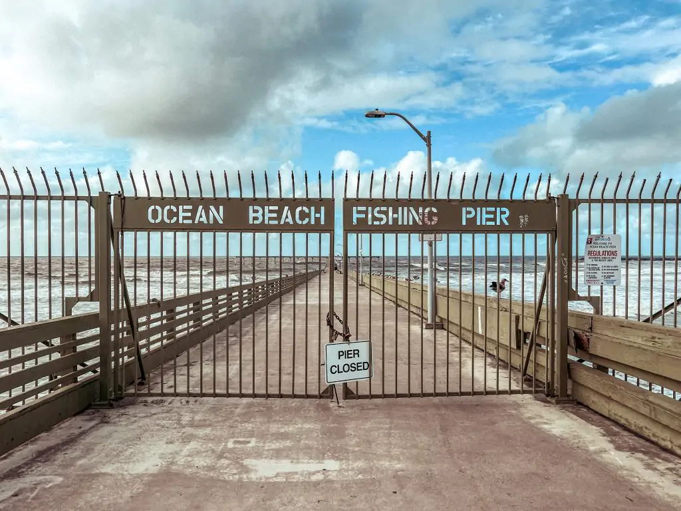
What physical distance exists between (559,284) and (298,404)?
4074mm

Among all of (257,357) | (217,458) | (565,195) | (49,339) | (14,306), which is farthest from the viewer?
(14,306)

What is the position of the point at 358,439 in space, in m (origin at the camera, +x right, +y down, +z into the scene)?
(0.21, 2.07, 5.22)

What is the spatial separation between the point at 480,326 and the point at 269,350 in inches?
189

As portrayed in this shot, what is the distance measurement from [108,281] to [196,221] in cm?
155

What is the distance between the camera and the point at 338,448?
498 cm

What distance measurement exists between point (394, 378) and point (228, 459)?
4.13 meters

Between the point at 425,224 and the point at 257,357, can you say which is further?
the point at 257,357

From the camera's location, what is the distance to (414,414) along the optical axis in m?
6.12

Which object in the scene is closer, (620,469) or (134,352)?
(620,469)

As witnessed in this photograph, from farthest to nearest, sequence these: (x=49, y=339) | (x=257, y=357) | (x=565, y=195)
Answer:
1. (x=257, y=357)
2. (x=565, y=195)
3. (x=49, y=339)

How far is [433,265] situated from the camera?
12070 mm

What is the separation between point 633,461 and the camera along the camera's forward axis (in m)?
4.64

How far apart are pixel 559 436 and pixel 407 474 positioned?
2.11m

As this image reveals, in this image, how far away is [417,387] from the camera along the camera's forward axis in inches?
297

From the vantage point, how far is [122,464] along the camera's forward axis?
4.58 metres

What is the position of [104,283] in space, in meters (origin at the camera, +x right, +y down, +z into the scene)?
(-3.33, 0.40, 6.55)

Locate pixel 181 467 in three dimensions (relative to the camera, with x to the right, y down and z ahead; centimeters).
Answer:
(-154, 206, 451)

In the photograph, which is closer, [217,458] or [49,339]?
[217,458]

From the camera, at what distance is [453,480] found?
4.25m

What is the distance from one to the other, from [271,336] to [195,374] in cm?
494

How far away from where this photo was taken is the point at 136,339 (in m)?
6.91

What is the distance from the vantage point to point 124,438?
5258 millimetres
